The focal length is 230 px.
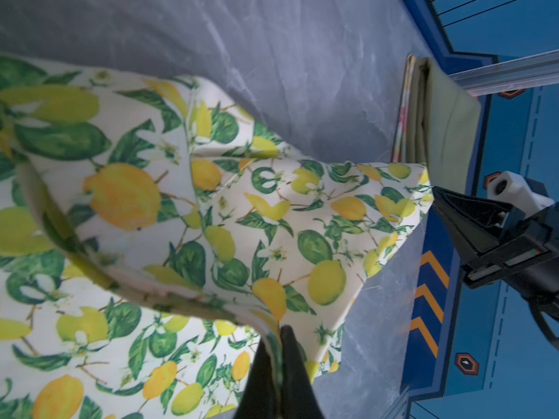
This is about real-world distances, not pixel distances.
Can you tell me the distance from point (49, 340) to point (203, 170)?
0.388ft

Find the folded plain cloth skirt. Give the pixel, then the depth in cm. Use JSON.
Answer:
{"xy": [448, 119], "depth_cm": 42.2}

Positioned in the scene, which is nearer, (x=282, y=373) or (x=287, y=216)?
(x=282, y=373)

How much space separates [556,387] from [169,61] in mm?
784

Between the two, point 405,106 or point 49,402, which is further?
point 405,106

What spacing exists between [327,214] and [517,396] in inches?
25.51

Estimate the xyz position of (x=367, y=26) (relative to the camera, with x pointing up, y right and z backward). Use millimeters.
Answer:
(214, 110, -291)

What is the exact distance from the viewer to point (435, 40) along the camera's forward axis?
464 millimetres

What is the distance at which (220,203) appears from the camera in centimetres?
17.2

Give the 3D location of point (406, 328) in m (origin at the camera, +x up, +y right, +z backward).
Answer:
(-0.261, 0.297, -0.557)

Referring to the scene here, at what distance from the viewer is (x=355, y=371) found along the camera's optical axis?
39.7 cm

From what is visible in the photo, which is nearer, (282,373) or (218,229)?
(282,373)

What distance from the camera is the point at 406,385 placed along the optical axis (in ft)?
2.041

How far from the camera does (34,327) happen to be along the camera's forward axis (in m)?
0.117

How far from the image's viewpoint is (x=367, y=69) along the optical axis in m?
0.303

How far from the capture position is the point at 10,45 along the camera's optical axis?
0.104 metres

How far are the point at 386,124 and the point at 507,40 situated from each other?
332mm

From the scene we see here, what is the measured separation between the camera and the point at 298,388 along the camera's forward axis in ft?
0.211
